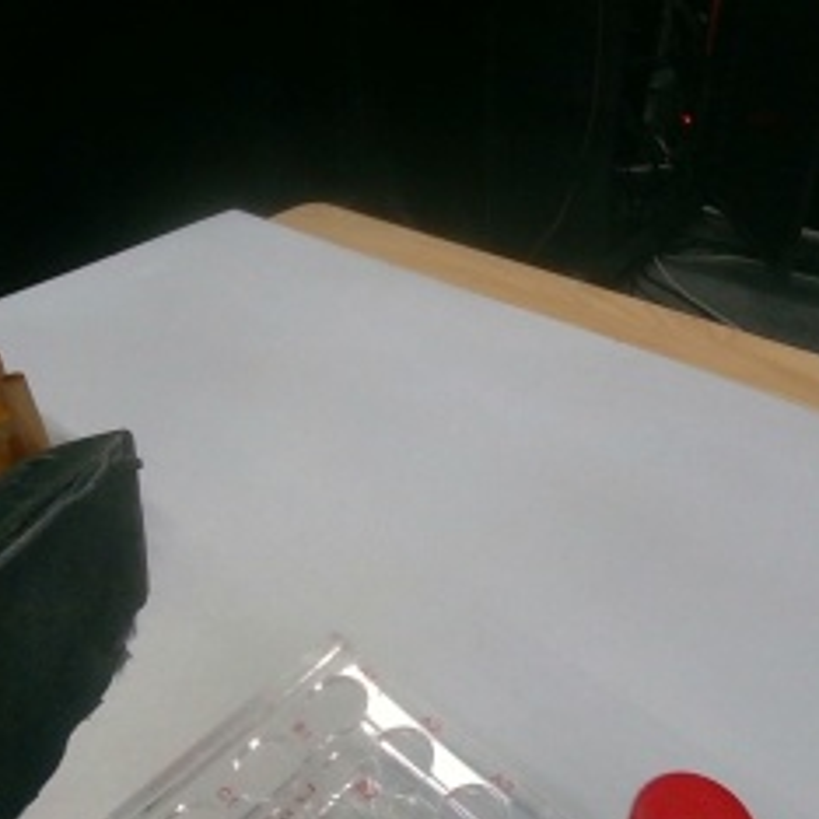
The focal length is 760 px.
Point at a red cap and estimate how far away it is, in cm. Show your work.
Pixel: (691, 806)
Edge pixels: (635, 806), (743, 806)
Size in pixels = 743 - 635 = 108 px
Real size: about 1.8 cm
Distance from the camera = focal length * real size / size in pixels = 760 * 1.8 / 108 = 12.7 cm
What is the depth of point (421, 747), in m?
0.198
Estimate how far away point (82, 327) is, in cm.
53.3
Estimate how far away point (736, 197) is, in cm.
189.9
